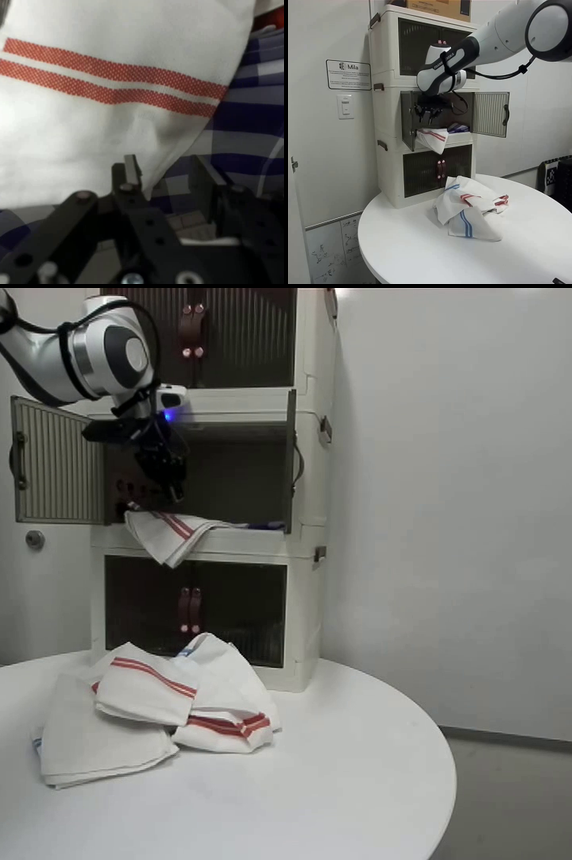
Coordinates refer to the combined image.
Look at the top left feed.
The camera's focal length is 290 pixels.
Which is at less depth: the point at column 122, row 157 or the point at column 267, row 256?
A: the point at column 267, row 256
B: the point at column 122, row 157
A: the point at column 267, row 256
Is the point at column 17, row 92 or is the blue-and-white checked cloth near column 252, row 126 the farther one from the camera?
A: the blue-and-white checked cloth near column 252, row 126
B: the point at column 17, row 92
A: the blue-and-white checked cloth near column 252, row 126
Looking at this photo, would you say the point at column 269, row 212 is nearer to the camera than the point at column 140, row 146?
A: Yes
B: No
A: Yes
the depth at the point at column 121, row 95?
A: 5.5 cm
B: 18.5 cm
C: 8.3 cm
D: 12.4 cm
B: 18.5 cm
Give the 3D distance separating the blue-and-white checked cloth near column 252, row 126 and the point at column 269, row 212.
A: 10.9 cm
B: 2.6 cm
C: 5.3 cm
A: 10.9 cm
